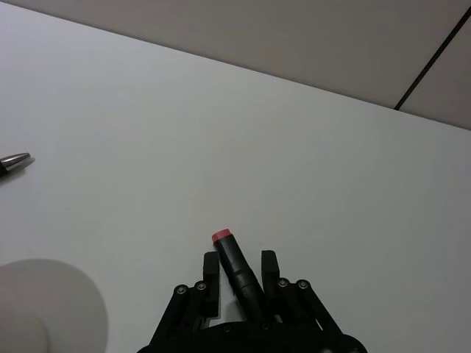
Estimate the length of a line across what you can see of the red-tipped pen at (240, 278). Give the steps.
True size: about 1.5 cm
Edges: (229, 284), (254, 273)
Apparent size = sqrt((254 - 229)^2 + (284 - 273)^2) = 27 px
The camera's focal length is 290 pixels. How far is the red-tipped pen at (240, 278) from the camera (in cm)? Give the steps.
Distance = focal length * true size / apparent size = 290 * 1.5 / 27 = 16.1 cm
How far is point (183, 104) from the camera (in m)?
0.255
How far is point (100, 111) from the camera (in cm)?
24.7
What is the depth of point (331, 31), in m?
0.252
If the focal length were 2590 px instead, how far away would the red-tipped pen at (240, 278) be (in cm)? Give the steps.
Distance = focal length * true size / apparent size = 2590 * 1.5 / 27 = 143.9 cm
